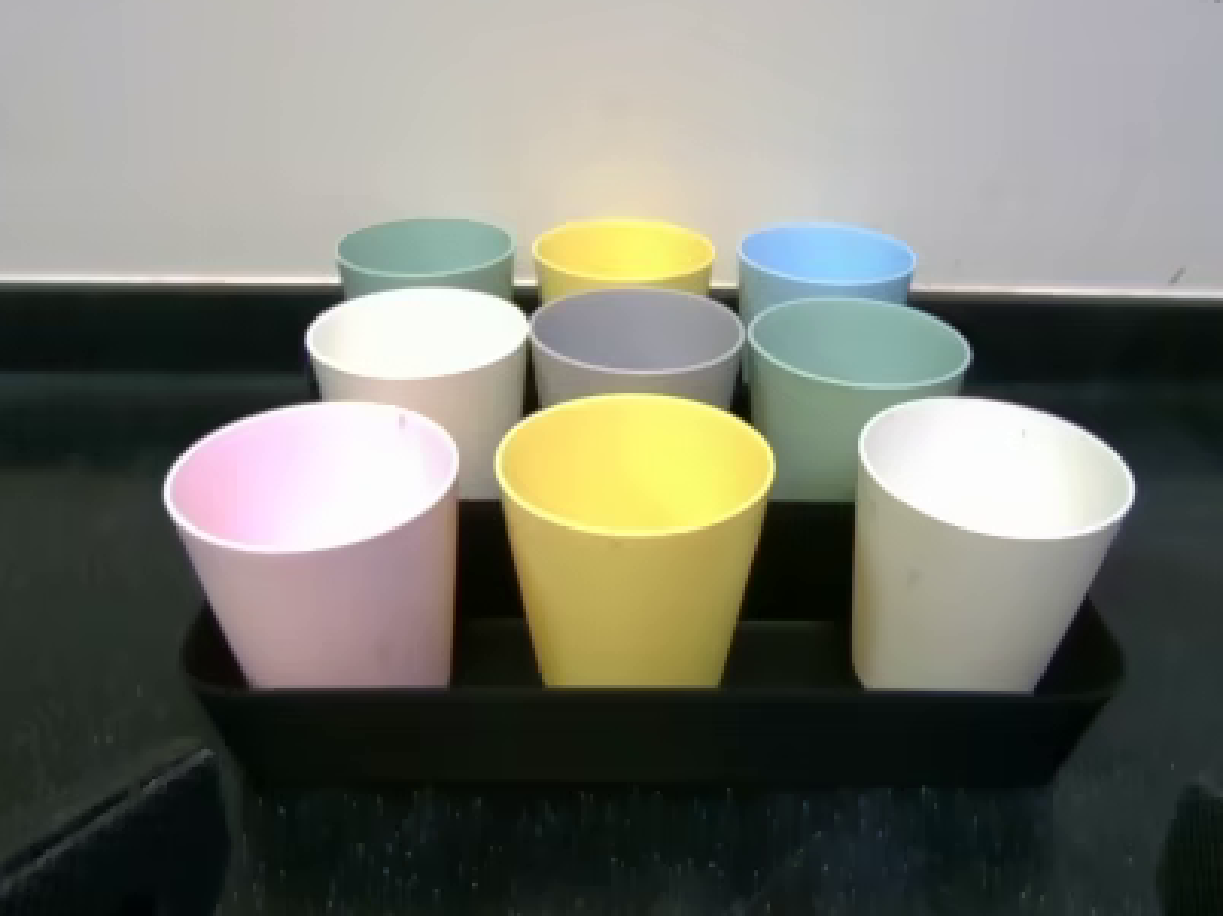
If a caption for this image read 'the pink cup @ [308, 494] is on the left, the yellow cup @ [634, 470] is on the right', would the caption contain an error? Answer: no
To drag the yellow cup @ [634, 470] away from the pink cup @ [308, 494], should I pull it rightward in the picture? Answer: yes
